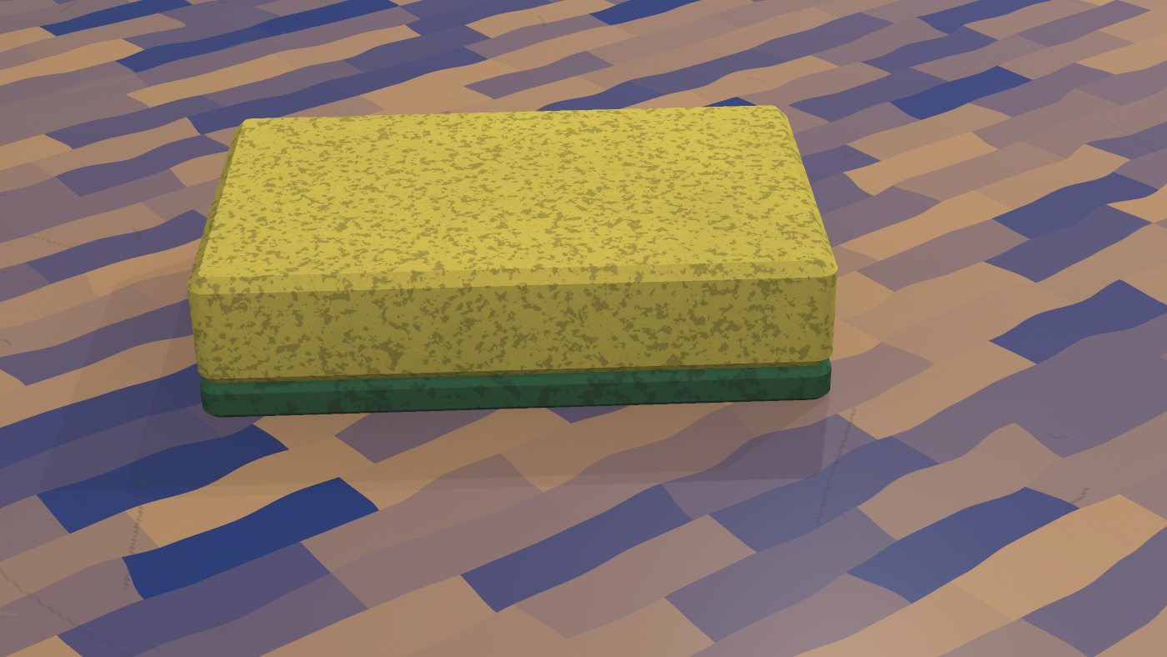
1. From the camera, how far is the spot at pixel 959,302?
34.2 centimeters
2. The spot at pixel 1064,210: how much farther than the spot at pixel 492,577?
10.2 centimeters
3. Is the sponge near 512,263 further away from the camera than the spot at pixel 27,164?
no
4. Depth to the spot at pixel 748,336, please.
30.6 centimeters
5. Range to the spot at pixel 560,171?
33.3 centimeters
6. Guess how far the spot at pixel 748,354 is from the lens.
30.8 centimeters
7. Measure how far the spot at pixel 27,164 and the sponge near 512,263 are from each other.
14.6 centimeters
